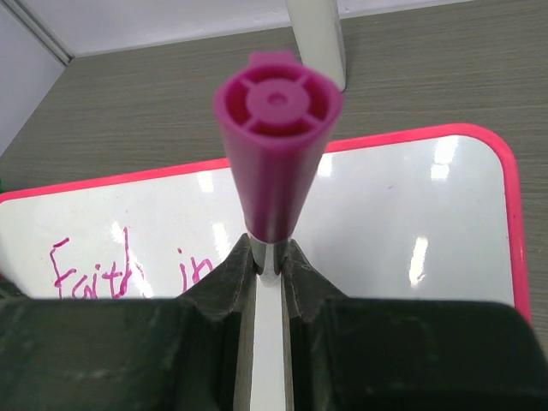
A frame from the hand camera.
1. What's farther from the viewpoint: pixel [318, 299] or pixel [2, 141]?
Probably pixel [2, 141].
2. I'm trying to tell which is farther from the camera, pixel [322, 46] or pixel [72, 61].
Pixel [72, 61], it's more distant.
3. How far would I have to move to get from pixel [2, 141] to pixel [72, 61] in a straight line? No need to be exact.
I get 225 mm.
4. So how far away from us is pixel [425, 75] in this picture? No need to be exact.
402 mm from the camera.
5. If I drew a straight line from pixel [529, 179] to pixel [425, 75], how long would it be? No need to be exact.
172 mm or so.
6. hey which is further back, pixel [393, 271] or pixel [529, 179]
I'd go with pixel [529, 179].
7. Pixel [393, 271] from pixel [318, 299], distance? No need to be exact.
97 mm or so.
